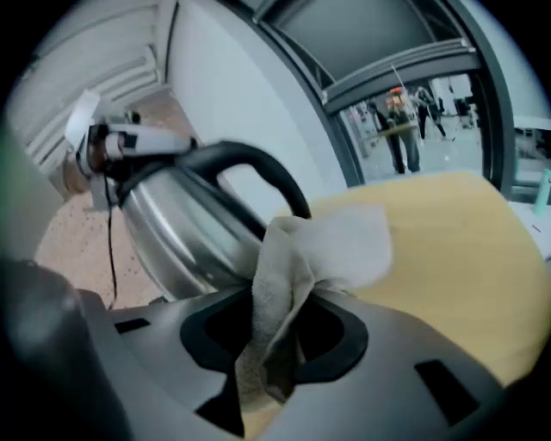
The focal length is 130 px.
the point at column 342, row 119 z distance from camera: 681 mm
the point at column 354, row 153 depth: 767 mm
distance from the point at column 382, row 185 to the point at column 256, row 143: 728 mm
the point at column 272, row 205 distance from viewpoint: 1025 mm
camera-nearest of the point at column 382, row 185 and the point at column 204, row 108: the point at column 382, row 185
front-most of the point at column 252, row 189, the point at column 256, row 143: the point at column 256, row 143
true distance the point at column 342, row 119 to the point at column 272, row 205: 803 mm
